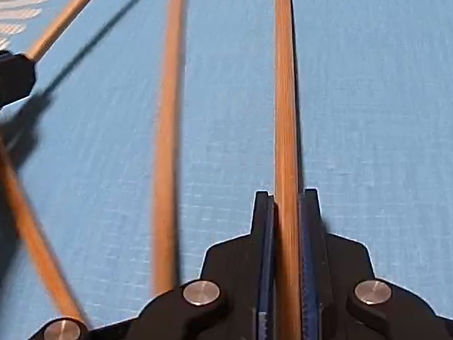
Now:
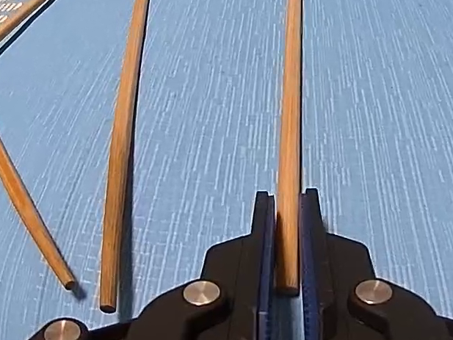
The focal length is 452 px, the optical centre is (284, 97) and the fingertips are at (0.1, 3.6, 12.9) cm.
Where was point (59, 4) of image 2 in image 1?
[86, 17]
